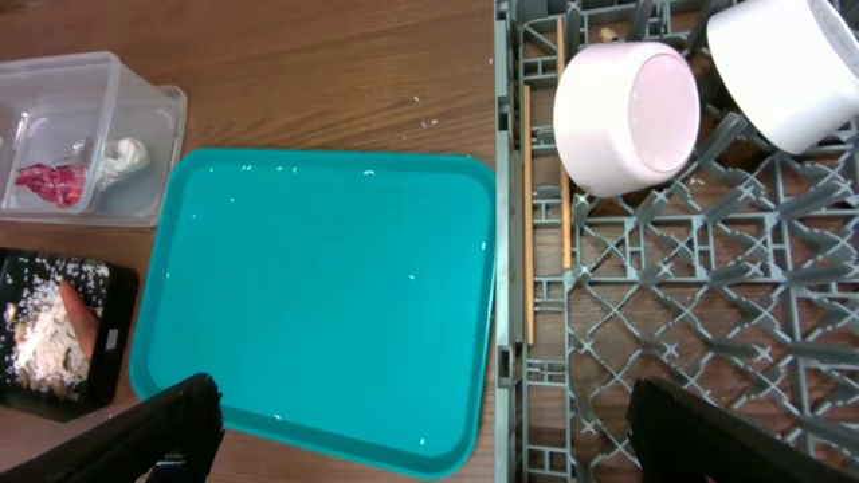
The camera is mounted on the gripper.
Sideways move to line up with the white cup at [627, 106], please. right by 13.1 cm
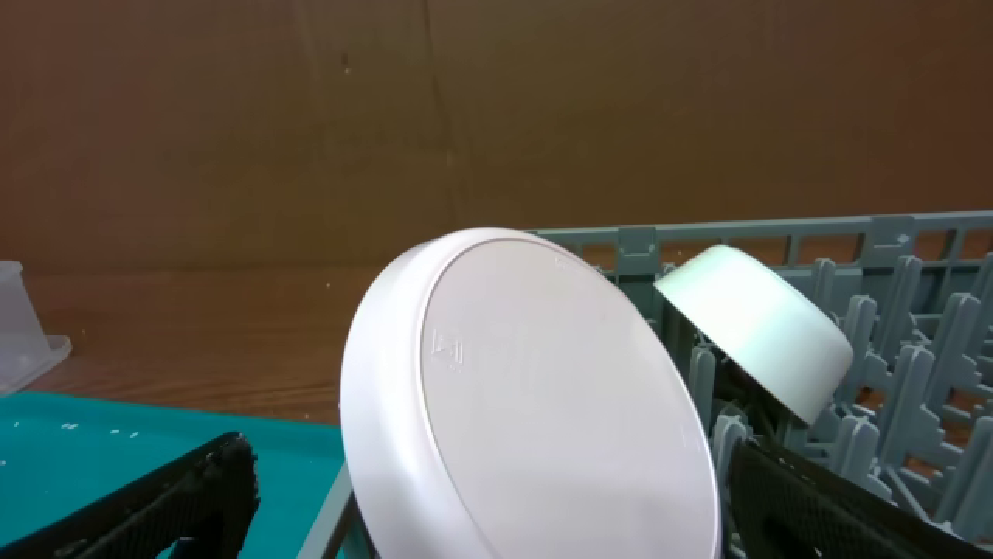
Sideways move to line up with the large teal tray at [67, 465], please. left by 31.3 cm
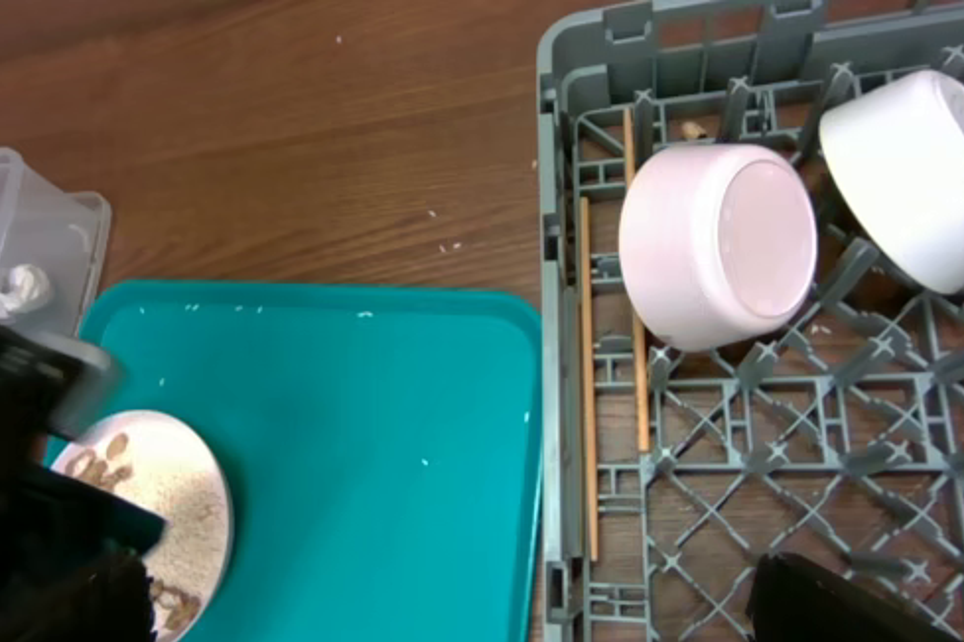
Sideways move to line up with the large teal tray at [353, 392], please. left by 7.6 cm
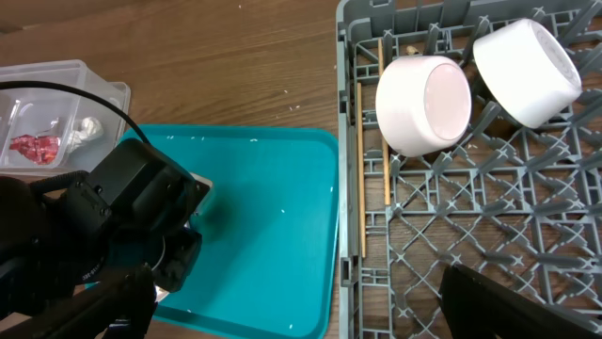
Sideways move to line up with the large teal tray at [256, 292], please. left by 6.1 cm
